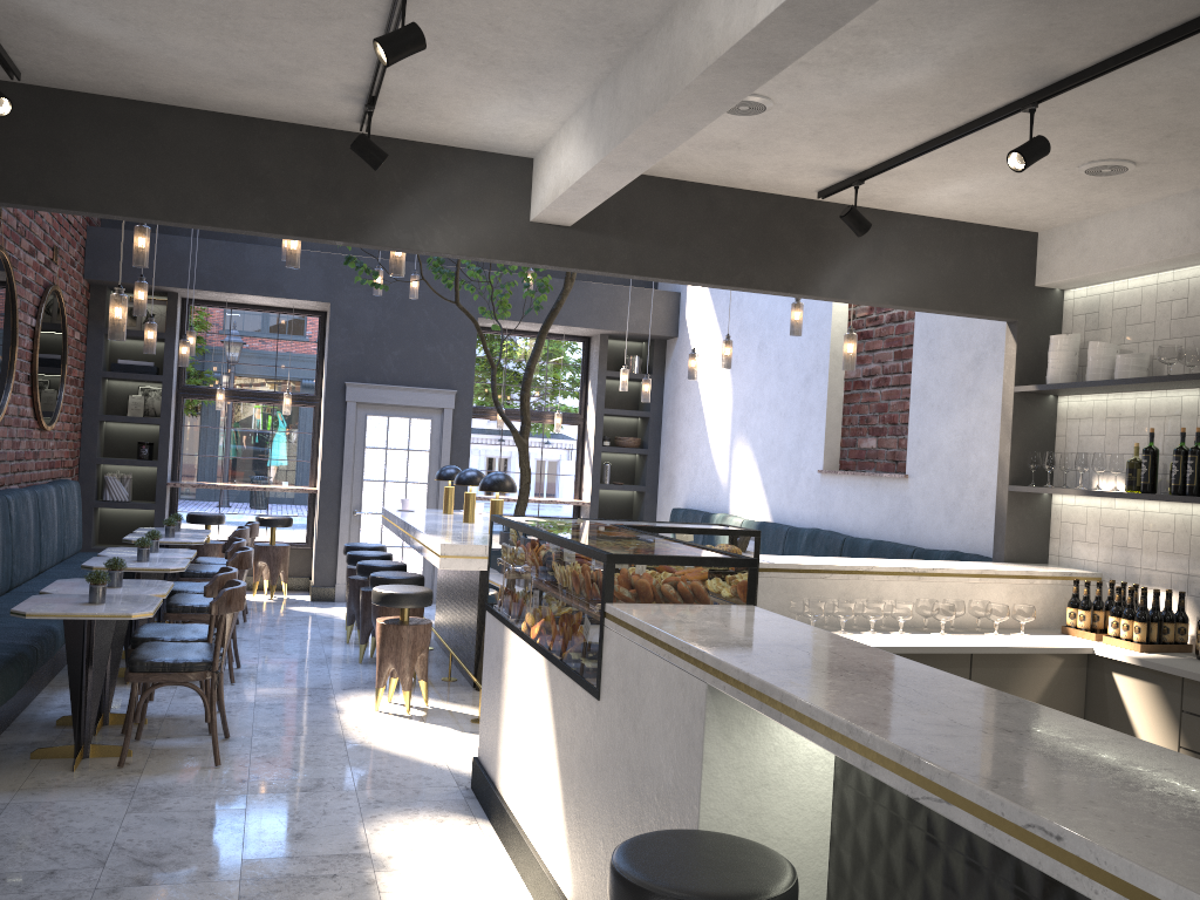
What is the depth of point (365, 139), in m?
4.19
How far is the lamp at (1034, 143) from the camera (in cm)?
376.5
